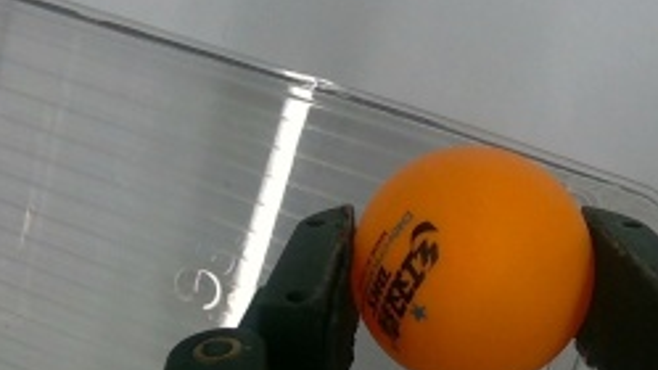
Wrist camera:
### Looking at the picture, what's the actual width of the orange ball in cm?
Somewhere near 3.5 cm.

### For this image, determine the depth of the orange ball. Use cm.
It's about 7.4 cm away.

